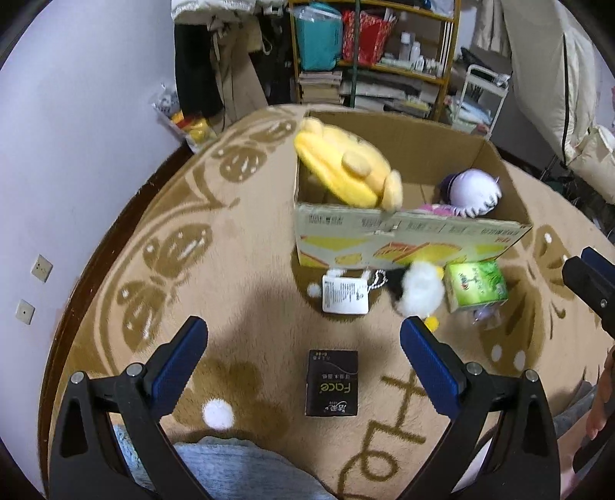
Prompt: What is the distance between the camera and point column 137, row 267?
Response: About 27.8 cm.

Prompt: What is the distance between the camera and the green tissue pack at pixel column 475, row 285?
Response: About 20.4 cm.

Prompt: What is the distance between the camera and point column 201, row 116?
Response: About 86.4 cm.

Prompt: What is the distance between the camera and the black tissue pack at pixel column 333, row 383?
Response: About 18.2 cm.

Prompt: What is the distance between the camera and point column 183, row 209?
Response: About 33.2 cm.

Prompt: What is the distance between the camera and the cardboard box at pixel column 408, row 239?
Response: About 19.1 cm.

